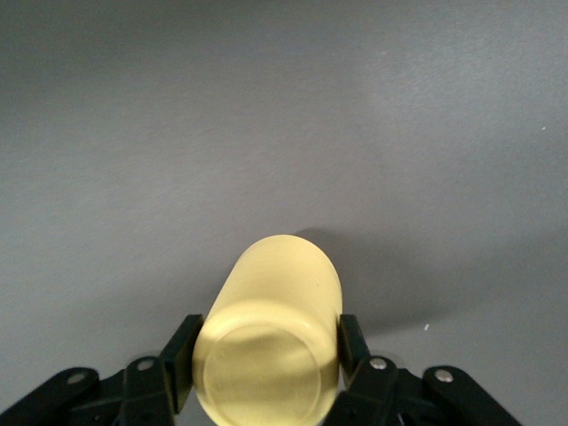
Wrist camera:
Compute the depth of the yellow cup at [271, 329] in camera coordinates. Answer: Roughly 12.1 cm.
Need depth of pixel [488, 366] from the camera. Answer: Roughly 22.7 cm.
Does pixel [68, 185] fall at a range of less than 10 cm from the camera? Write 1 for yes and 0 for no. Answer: 0
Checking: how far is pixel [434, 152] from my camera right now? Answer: Roughly 21.5 cm.
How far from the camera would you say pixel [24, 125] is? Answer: Roughly 23.6 cm.
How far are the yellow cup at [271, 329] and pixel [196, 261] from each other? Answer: Roughly 12.9 cm.
